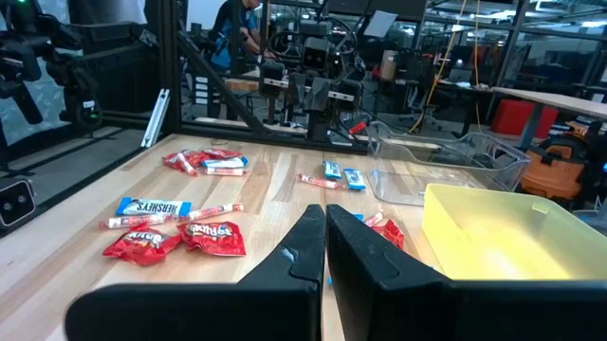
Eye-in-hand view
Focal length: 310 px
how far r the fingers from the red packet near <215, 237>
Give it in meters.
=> 0.294 m
